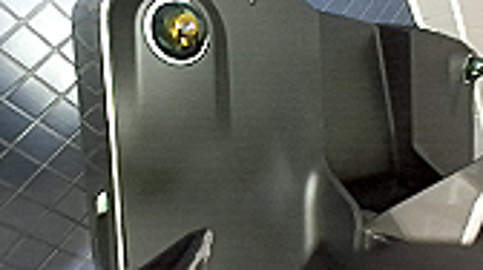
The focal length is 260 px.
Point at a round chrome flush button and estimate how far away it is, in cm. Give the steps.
Position in the image: (173, 21)
Edge pixels: (145, 33), (205, 33)
Span in the image = 205 - 145 = 60 px
Physical span ≈ 4.7 cm
Distance from the camera = focal length · physical span / span in the image = 260 · 4.7 / 60 = 20.4 cm
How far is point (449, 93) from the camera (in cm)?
44.5
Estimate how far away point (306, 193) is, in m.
0.28
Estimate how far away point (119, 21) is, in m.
0.19
